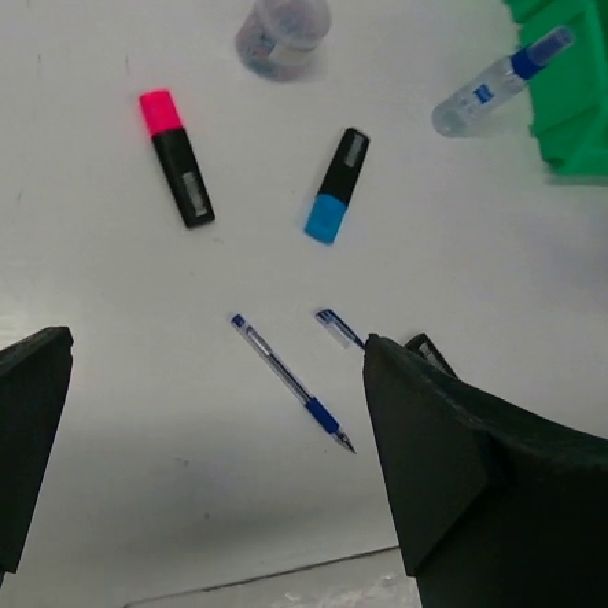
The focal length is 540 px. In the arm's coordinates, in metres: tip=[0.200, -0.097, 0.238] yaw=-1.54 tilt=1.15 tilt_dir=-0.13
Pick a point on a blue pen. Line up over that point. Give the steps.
Blue pen: pixel (293, 383)
Spot straight below the gripper: (113, 384)
Gap right in the picture: about 0.130 m
Gap up in the picture: about 0.004 m
Picture right, in the arm's axes = (cos(yaw), sin(yaw)) = (cos(-1.54), sin(-1.54)) = (0.031, -1.000)
Picture up, in the arm's axes = (-sin(yaw), cos(yaw)) = (1.000, 0.031)
Move = gap right * picture right + gap up * picture up = 0.130 * (0.031, -1.000) + 0.004 * (1.000, 0.031) = (0.008, -0.130) m
New position = tip + move = (0.200, -0.097) + (0.008, -0.130) = (0.208, -0.227) m
Length of the move = sqrt(0.008^2 + (-0.130)^2) = 0.130 m
Lined up already (within 0.02 m)? 0.130 >= 0.02, so no
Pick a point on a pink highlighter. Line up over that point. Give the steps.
Pink highlighter: pixel (176, 159)
Spot straight below the gripper: (113, 384)
Gap right in the picture: about 0.032 m
Gap up in the picture: about 0.160 m
Picture right, in the arm's axes = (cos(yaw), sin(yaw)) = (cos(-1.54), sin(-1.54)) = (0.031, -1.000)
Picture up, in the arm's axes = (-sin(yaw), cos(yaw)) = (1.000, 0.031)
Move = gap right * picture right + gap up * picture up = 0.032 * (0.031, -1.000) + 0.160 * (1.000, 0.031) = (0.161, -0.027) m
New position = tip + move = (0.200, -0.097) + (0.161, -0.027) = (0.361, -0.124) m
Length of the move = sqrt(0.161^2 + (-0.027)^2) = 0.163 m
Lined up already (within 0.02 m)? 0.163 >= 0.02, so no
